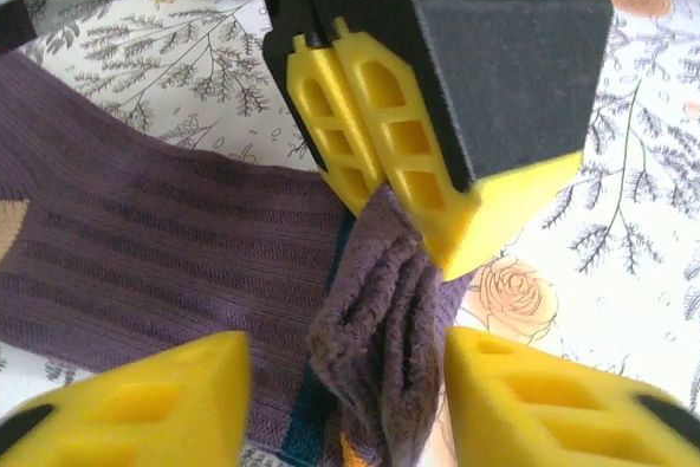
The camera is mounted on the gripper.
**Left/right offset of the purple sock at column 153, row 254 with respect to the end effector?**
Close to 5.8 cm to the left.

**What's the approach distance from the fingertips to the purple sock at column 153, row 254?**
Close to 5.0 cm.

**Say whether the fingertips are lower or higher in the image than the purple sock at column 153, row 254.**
The fingertips are lower in the image.

